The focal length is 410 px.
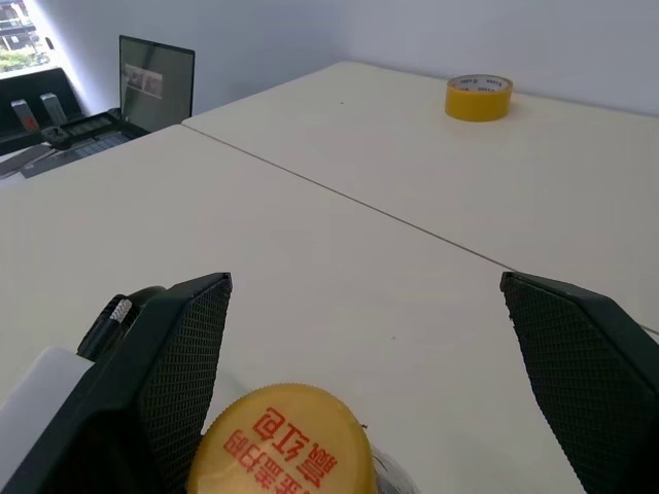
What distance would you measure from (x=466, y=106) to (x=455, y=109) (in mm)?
16

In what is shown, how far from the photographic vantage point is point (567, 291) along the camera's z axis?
7.9 centimetres

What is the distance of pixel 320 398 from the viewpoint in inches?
2.86

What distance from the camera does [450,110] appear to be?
55.5 centimetres

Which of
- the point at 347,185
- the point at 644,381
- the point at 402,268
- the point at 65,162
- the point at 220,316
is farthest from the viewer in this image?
the point at 65,162

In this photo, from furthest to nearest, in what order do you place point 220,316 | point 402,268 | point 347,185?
point 347,185 → point 402,268 → point 220,316

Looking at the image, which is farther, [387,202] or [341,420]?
[387,202]

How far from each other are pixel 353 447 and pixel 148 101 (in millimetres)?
992

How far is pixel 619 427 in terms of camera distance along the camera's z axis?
6.3 centimetres

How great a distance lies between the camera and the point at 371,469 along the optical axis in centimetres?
7.3

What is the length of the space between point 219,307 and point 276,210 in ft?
1.050

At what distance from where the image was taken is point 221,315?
98 mm

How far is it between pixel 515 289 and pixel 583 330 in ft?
0.085

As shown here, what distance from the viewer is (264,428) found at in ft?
0.230

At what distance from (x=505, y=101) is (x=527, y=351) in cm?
52.6

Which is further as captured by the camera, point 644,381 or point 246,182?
point 246,182

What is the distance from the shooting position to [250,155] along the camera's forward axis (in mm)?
516

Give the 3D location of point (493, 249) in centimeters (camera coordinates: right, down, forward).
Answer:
(13.9, 0.3, 33.6)

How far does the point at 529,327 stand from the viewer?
90 millimetres

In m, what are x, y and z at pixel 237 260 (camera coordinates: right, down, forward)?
(-0.075, 0.012, 0.354)

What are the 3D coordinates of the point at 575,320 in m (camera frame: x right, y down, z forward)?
(0.045, 0.013, 0.073)

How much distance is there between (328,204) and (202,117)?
13.52 inches
